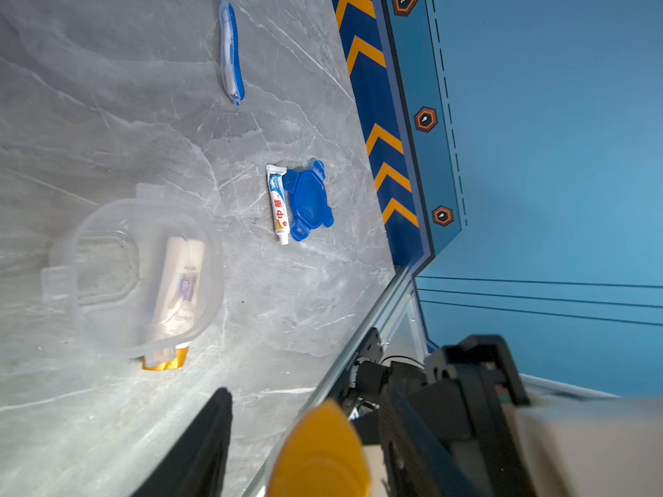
How far is the desk at (48, 108) from the blue lid at (308, 200) in centimetres? 29.5 cm
How far is the spot at pixel (408, 114) from the spot at pixel (214, 88) in centimetres? 40.0 cm
How far is the spot at pixel (71, 418) from the spot at pixel (461, 104) in centimetres? 66.4 cm
